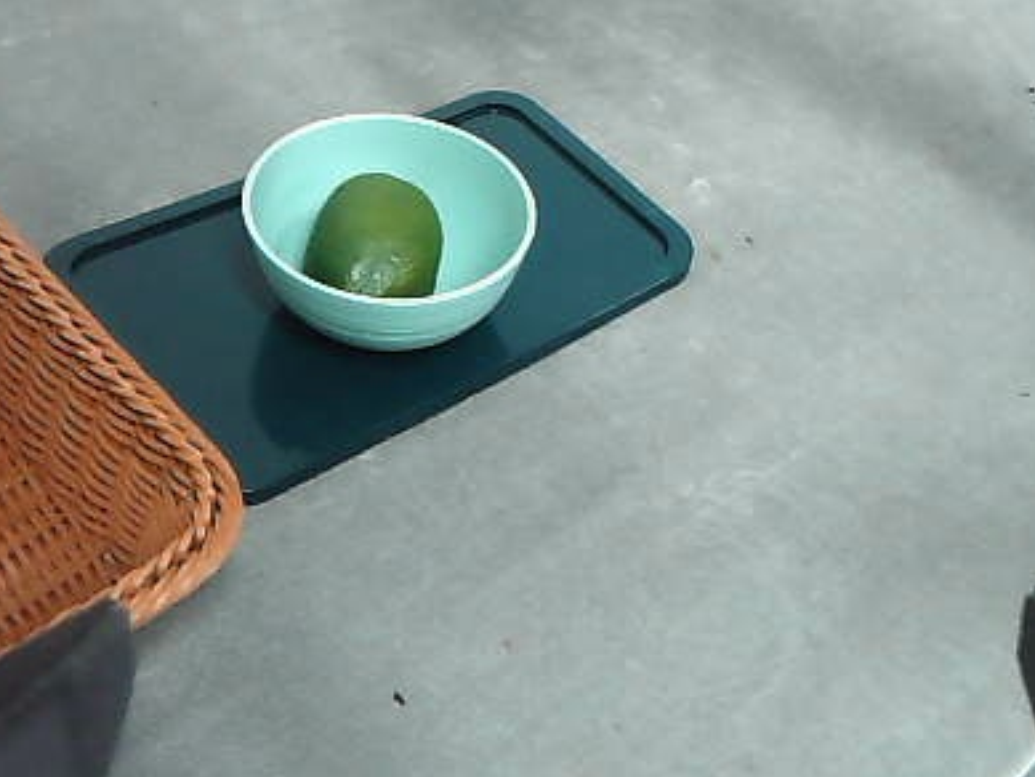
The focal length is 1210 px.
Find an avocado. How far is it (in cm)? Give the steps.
Position in the image: (376, 243)
Edge pixels: (314, 221), (439, 247)
Apparent size = √((439 - 314)² + (247 - 221)²) = 128 px
True size ≈ 5.4 cm
Depth = focal length × true size / apparent size = 1210 × 5.4 / 128 = 51.0 cm
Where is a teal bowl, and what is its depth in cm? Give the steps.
Position in the image: (482, 195)
Edge pixels: (248, 232), (533, 232)
Apparent size = 533 - 248 = 285 px
True size ≈ 11.9 cm
Depth = focal length × true size / apparent size = 1210 × 11.9 / 285 = 50.5 cm
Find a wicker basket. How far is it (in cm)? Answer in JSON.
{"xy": [43, 488], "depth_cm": 44.0}
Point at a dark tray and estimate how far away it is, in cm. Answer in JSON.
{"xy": [291, 403], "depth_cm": 49.3}
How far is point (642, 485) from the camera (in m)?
0.494
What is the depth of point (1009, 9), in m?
0.813
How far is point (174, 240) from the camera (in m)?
0.547
